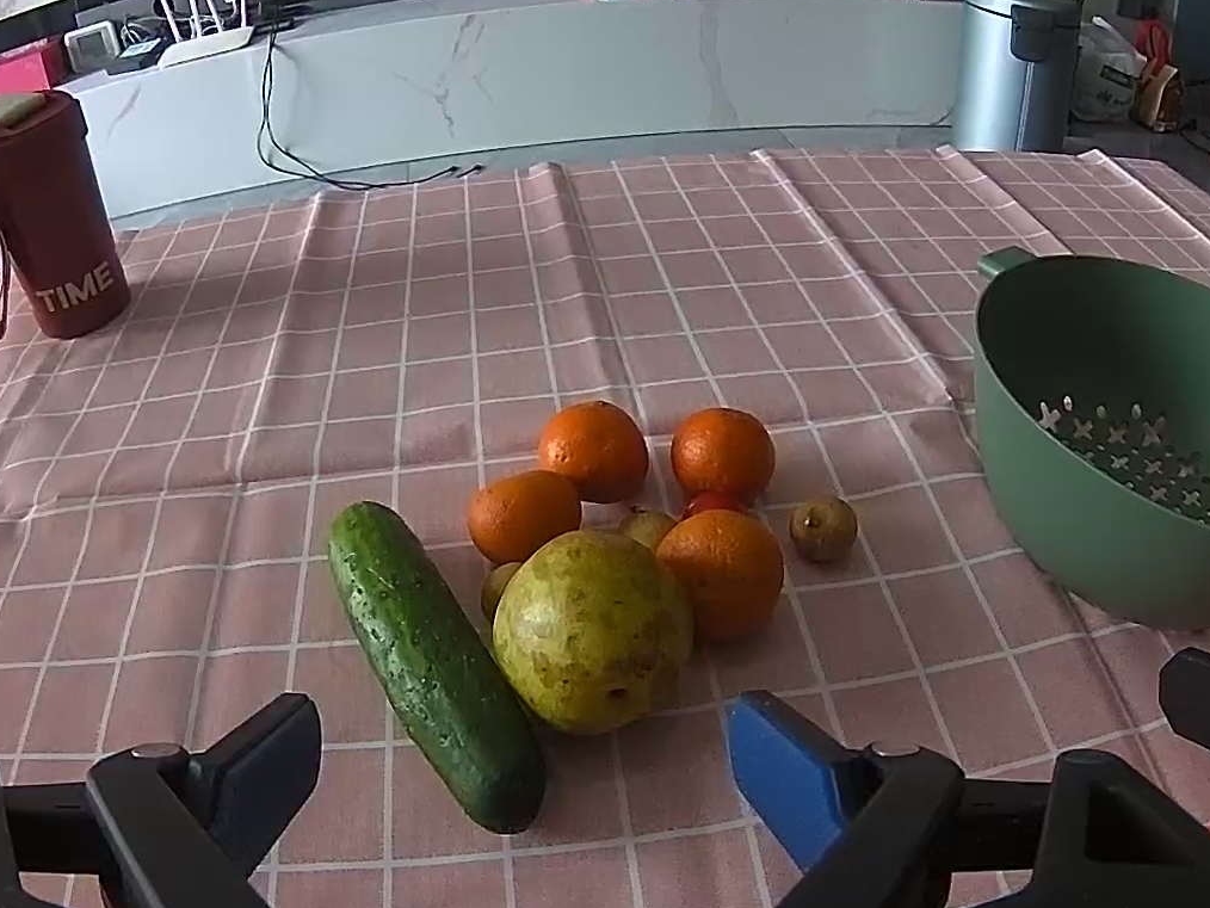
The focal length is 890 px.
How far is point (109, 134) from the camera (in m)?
1.628
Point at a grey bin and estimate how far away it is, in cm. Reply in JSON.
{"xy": [1016, 65], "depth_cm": 137.7}
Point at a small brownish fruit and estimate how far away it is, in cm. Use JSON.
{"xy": [825, 530], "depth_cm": 33.4}
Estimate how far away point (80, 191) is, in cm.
50.1
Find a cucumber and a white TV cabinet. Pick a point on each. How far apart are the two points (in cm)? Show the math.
Cucumber: pixel (433, 661), depth ≈ 28.5 cm
White TV cabinet: pixel (520, 59), depth ≈ 165.0 cm
Difference across the image ≈ 93.5 cm
Depth difference = 165.0 - 28.5 = 136.5 cm
Total distance = √(difference across the image² + depth difference²) = √(93.5² + 136.5²) = 165.5 cm
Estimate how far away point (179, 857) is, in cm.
7.6
